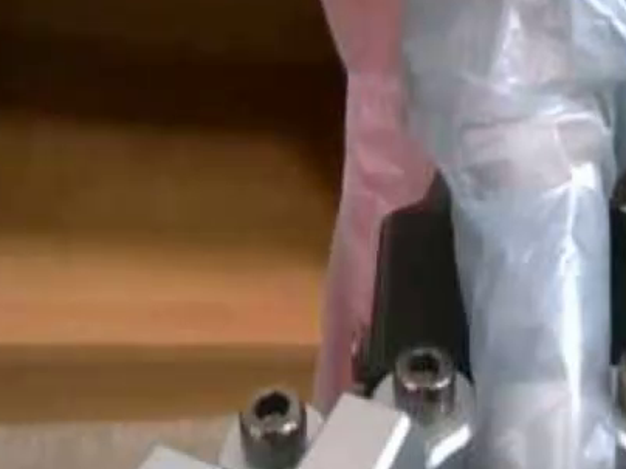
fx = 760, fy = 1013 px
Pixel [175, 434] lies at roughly 54.0 cm from the camera.
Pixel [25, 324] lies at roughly 48.9 cm from the camera.
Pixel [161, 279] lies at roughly 53.4 cm from the camera.
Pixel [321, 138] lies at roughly 67.4 cm from the camera.
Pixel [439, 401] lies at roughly 9.4 cm from the camera.
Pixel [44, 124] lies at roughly 61.5 cm from the camera.
